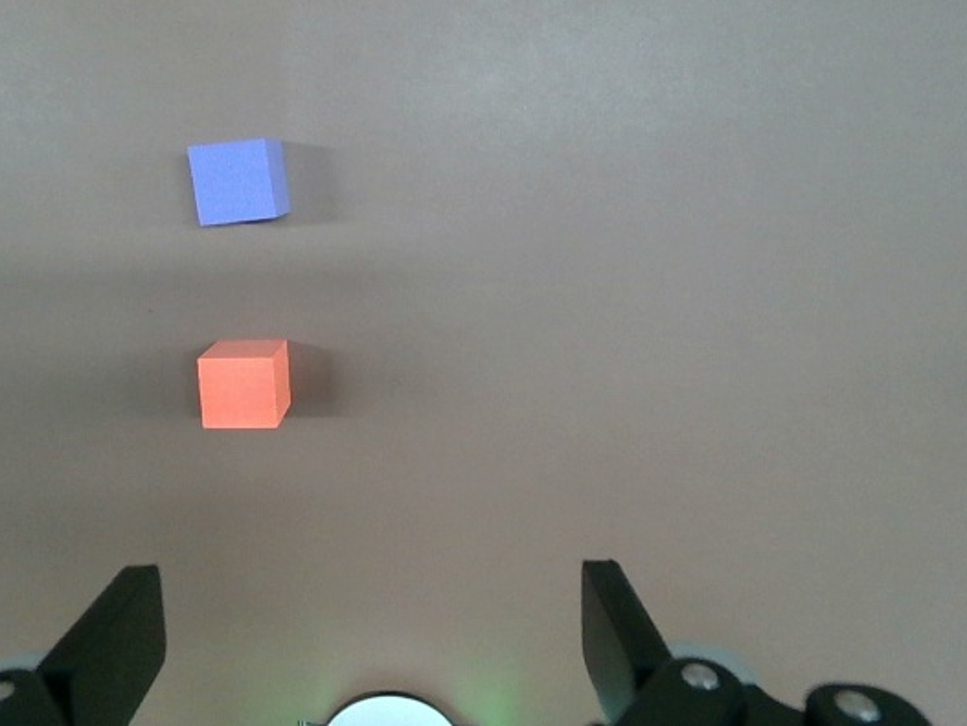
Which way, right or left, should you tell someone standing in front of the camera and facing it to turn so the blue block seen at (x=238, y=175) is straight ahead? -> Right.
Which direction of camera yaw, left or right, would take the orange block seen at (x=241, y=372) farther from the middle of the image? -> Right.
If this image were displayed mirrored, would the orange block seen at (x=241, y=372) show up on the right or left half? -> Right.
